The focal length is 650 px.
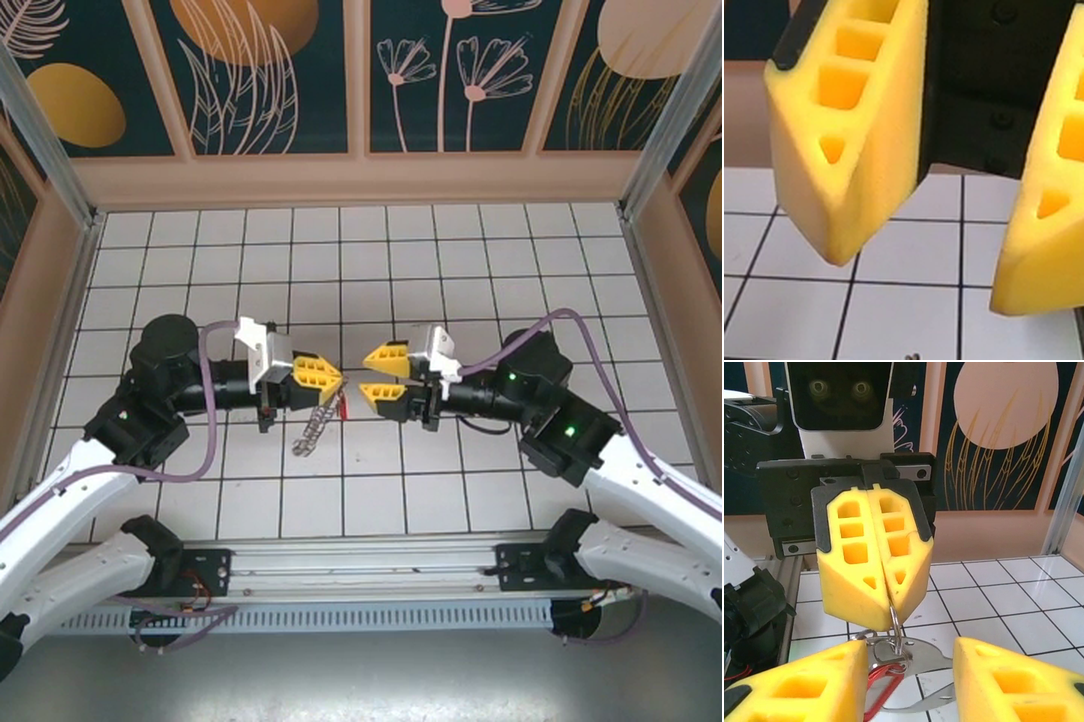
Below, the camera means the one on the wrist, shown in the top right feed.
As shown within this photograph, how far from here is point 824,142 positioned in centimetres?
11.7

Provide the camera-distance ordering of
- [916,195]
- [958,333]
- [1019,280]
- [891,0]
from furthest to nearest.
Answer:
1. [916,195]
2. [958,333]
3. [891,0]
4. [1019,280]

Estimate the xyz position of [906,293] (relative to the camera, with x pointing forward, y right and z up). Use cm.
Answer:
(58.6, 0.2, -10.2)

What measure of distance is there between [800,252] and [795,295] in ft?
0.20

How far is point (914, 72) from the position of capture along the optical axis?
143mm

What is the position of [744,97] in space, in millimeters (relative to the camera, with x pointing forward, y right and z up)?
(802, -198, 103)

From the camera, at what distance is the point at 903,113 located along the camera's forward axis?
14.0 cm

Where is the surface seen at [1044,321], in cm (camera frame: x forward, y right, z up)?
(55.2, 11.9, -12.0)

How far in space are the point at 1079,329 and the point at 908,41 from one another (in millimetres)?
463

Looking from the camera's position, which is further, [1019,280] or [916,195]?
[916,195]

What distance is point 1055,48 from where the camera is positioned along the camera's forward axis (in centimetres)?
16.0

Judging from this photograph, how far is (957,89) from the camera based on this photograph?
6.94 inches

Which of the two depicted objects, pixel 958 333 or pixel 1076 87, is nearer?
pixel 1076 87

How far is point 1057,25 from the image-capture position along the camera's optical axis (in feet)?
0.51

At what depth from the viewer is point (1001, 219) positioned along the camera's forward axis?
2.225ft

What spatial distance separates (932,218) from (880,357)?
0.20 metres

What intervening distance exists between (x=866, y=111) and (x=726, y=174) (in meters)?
0.68

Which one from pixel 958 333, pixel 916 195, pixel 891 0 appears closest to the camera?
pixel 891 0

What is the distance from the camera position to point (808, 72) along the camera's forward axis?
0.13 metres

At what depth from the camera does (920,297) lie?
1.907 ft

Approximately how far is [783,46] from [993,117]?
0.219ft

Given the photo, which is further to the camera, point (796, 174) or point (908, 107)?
point (908, 107)
